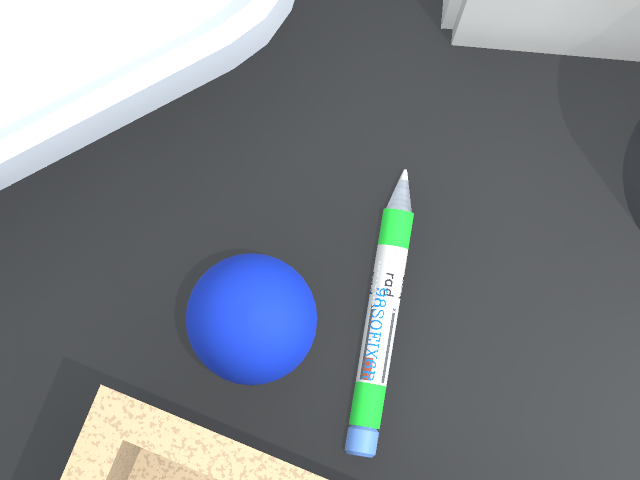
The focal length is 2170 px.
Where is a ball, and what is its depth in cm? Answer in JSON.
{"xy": [251, 319], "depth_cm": 60.4}
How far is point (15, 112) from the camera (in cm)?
64.4
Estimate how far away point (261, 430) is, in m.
0.638
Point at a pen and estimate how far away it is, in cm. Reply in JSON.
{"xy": [380, 323], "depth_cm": 63.3}
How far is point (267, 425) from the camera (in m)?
0.638
